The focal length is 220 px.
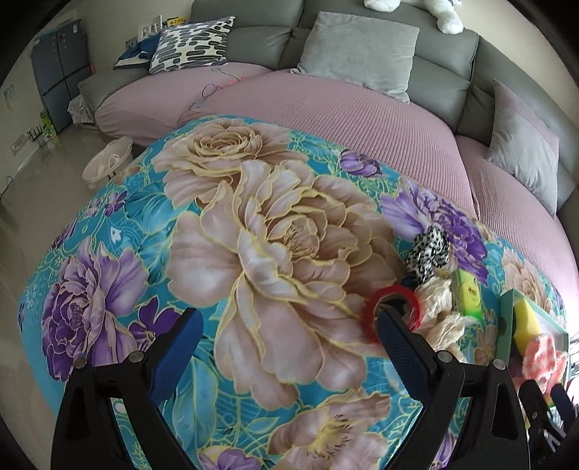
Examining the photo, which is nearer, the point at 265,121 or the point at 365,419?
the point at 365,419

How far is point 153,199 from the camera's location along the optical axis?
247 millimetres

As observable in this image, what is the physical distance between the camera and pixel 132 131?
0.601 m

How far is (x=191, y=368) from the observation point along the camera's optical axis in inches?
6.54

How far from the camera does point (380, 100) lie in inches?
19.19

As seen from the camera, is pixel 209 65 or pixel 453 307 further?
pixel 209 65

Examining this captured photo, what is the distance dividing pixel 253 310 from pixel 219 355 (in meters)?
0.054

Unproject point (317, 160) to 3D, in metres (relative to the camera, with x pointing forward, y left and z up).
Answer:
(0.310, -0.042, 0.132)

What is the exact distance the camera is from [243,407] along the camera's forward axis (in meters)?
0.154

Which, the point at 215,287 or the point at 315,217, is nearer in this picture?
the point at 215,287

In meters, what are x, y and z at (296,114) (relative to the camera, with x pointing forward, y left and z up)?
(0.405, -0.016, 0.282)

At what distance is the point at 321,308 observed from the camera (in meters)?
0.204

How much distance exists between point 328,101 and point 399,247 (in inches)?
16.25

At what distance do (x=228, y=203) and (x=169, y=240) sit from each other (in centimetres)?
8.3

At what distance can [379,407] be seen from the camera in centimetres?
15.5

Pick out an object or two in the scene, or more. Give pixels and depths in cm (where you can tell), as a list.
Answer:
- white basin (107,163): 60.9 cm
- patterned pillow (192,43)
- red ring (394,307)

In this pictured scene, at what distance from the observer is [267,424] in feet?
0.480

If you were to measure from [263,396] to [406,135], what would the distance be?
529 millimetres
